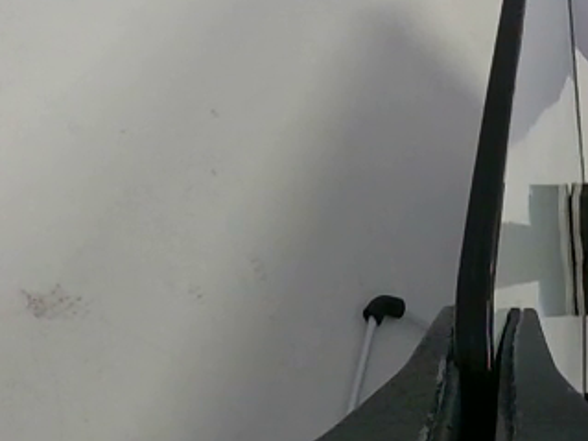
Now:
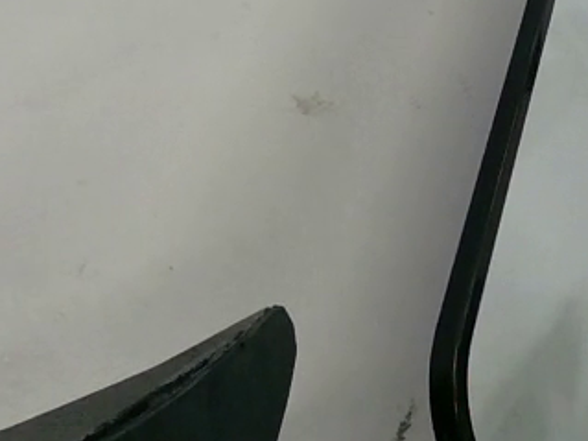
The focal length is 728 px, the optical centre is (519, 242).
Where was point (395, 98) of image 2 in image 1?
[169, 287]
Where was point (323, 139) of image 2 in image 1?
[66, 351]
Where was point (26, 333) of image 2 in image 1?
out of view
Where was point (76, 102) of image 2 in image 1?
out of view
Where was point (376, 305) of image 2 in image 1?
out of view
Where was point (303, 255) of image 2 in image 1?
out of view
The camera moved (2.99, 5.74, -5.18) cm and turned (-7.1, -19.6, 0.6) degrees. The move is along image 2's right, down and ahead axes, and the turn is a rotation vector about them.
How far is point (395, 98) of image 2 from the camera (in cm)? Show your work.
In image 1: (169, 287)
Lens distortion: small
Corrected for the turn = (169, 287) rotated by (7.1, 19.6, -0.6) degrees = (442, 198)
Shift in y = 198 - 98 = 100 px
Pixels from centre = 198 - 242 = -44 px
Depth = (focal length × move down - pixels from centre × move ahead) / shift = (728 × 5.74 - (-44) × (-5.18)) / 100 = (4178.72 - 227.92) / 100 = 3950.8 / 100 = 39.5 cm
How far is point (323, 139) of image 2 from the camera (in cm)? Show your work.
In image 1: (66, 351)
Lens distortion: too large to triangulate
Depth ≈ 36.4 cm
